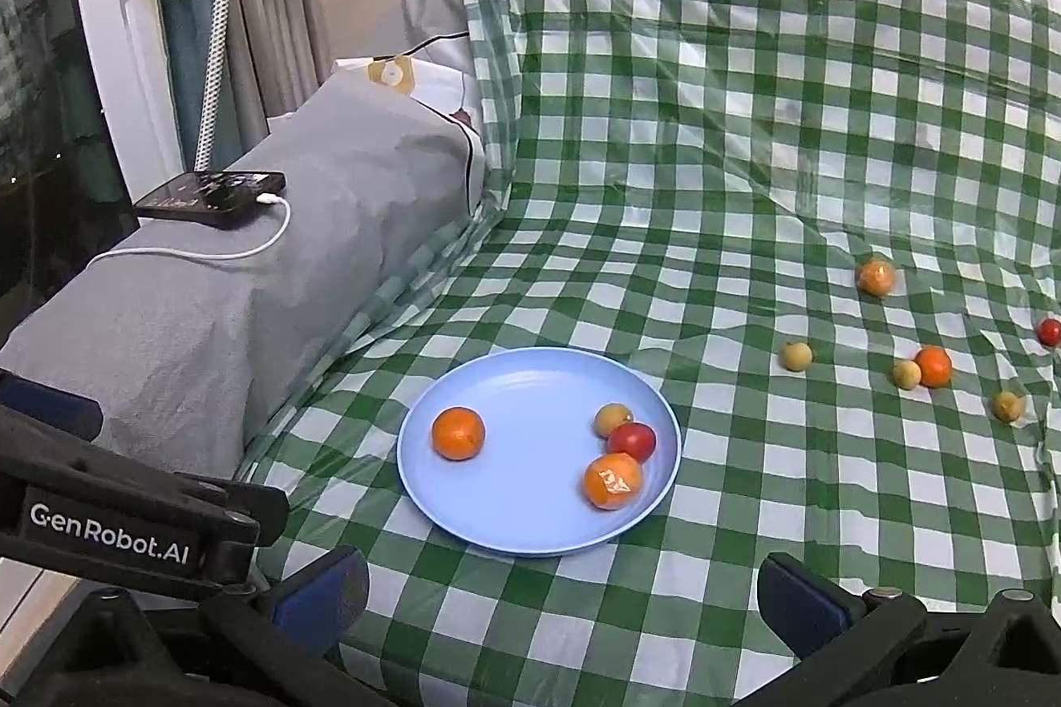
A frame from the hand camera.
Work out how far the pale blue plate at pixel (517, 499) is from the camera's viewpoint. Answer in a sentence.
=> The distance between the lens and the pale blue plate at pixel (517, 499) is 40.5 cm.
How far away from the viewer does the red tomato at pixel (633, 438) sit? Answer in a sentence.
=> The red tomato at pixel (633, 438) sits 41.6 cm from the camera.
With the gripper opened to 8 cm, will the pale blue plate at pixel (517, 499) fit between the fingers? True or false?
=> False
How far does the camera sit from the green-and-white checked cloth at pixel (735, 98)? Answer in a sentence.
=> From the lens, the green-and-white checked cloth at pixel (735, 98) is about 63.5 cm away.
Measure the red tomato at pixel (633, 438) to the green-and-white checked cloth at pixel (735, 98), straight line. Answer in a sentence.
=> The red tomato at pixel (633, 438) and the green-and-white checked cloth at pixel (735, 98) sit about 48.3 cm from each other.
